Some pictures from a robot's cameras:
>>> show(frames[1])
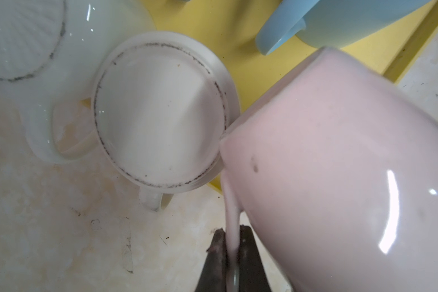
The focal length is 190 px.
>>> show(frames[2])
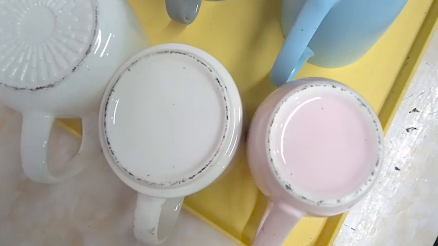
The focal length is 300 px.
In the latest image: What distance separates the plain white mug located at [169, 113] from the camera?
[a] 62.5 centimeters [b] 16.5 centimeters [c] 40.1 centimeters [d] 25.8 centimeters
b

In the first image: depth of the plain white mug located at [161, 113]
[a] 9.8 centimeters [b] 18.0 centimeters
a

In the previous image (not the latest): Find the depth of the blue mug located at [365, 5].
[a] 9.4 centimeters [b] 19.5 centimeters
a

